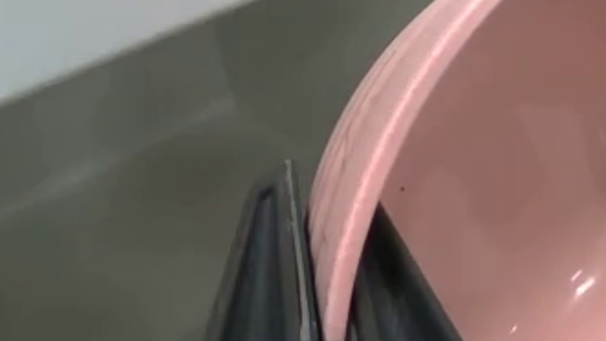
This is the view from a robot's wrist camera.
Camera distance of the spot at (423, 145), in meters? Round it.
0.13 meters from the camera.

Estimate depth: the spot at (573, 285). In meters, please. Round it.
Roughly 0.16 meters from the viewpoint.

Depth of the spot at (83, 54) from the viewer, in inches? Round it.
It's roughly 6 inches from the lens.

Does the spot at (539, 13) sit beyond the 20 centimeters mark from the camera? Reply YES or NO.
NO

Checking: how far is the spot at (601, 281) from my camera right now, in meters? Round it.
I'd estimate 0.16 meters.

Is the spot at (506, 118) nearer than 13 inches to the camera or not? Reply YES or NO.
YES

